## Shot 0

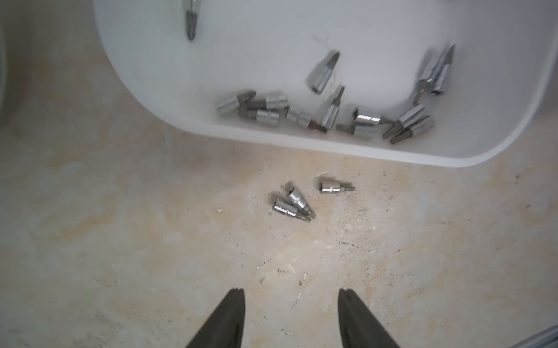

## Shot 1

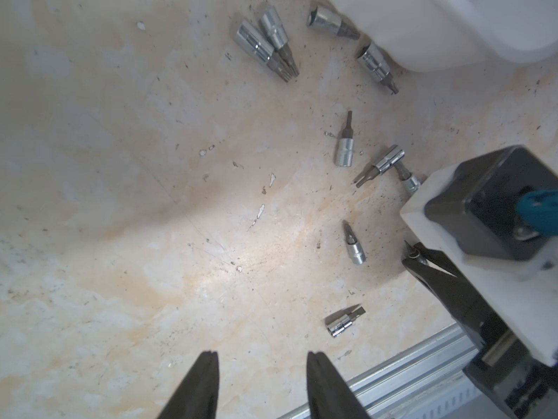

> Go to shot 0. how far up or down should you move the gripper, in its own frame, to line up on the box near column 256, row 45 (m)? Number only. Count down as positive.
-0.107
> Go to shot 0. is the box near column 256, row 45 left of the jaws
Yes.
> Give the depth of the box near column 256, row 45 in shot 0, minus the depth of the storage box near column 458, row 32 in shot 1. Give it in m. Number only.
0.051
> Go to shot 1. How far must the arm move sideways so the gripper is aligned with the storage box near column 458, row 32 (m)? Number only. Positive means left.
-0.087
